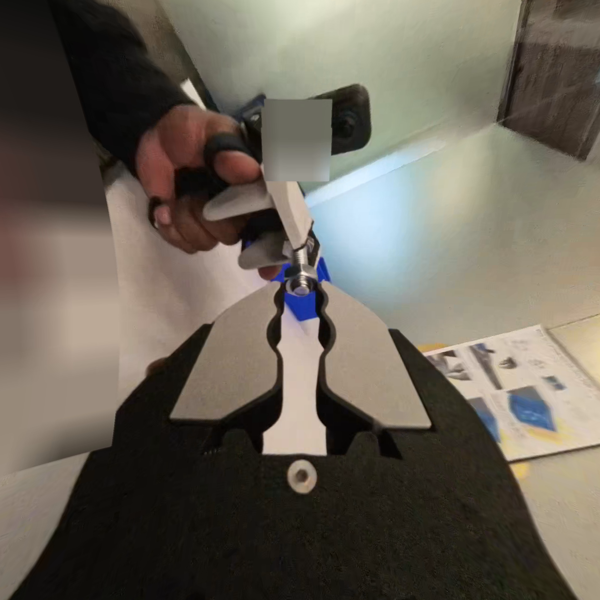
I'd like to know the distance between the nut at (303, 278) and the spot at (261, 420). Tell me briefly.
Around 2.8 inches, point to point.

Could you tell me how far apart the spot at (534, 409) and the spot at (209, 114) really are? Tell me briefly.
They're about 31.8 inches apart.

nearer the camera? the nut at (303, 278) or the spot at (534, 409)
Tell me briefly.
The nut at (303, 278) is closer to the camera.

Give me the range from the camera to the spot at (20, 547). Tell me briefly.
3.3 inches, roughly.

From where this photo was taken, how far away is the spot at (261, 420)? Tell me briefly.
The depth is 2.9 inches.

